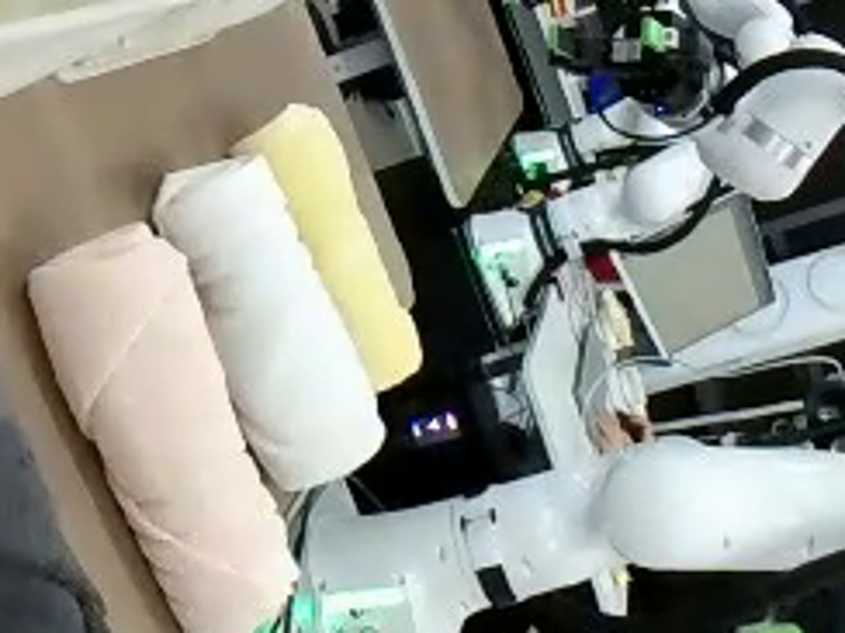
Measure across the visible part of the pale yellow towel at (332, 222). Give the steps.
Actual size: about 20.8 cm
Edges: (274, 123), (417, 364)
Size in pixels = sqrt((417 - 274)^2 + (364 - 123)^2) = 280 px
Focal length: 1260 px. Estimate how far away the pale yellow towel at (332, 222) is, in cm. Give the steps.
Depth = focal length * actual size / size in pixels = 1260 * 20.8 / 280 = 93.6 cm
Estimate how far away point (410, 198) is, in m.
2.088
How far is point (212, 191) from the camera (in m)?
0.749
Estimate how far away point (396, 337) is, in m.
0.931
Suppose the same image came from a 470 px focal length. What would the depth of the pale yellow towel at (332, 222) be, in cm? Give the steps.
Depth = focal length * actual size / size in pixels = 470 * 20.8 / 280 = 34.9 cm
